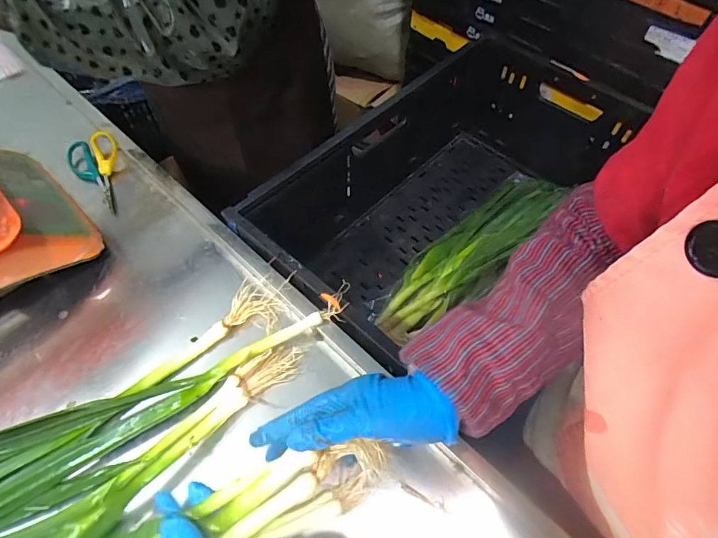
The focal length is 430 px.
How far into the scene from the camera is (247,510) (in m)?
0.347

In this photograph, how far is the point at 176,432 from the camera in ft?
1.426

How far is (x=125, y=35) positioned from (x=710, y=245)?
48.4cm

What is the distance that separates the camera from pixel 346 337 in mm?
477

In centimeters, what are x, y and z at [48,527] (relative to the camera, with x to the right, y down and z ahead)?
(-27.4, 22.8, 37.5)

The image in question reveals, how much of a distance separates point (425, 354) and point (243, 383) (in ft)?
0.685

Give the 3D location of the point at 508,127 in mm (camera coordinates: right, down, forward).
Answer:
(309, -292, 885)

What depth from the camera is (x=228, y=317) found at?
1.611ft

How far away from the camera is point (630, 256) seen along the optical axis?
0.703ft

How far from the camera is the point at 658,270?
204 millimetres

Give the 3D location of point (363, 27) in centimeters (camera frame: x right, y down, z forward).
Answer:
(1.2, -65.1, 116.3)

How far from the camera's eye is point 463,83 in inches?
31.50

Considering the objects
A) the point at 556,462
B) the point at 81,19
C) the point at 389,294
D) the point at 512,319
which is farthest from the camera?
the point at 389,294

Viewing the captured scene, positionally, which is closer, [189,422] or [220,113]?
[189,422]

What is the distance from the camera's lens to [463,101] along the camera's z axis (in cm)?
84.2

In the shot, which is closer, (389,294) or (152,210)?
(152,210)

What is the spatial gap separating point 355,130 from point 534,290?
1.307 ft

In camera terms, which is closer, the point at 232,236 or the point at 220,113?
the point at 232,236

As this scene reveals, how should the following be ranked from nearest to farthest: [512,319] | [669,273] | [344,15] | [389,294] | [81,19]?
1. [669,273]
2. [512,319]
3. [81,19]
4. [389,294]
5. [344,15]

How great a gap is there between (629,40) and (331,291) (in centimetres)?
67.6

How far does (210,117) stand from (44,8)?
24.7cm

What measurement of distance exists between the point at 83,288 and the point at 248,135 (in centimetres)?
32.6

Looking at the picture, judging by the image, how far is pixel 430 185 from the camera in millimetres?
878
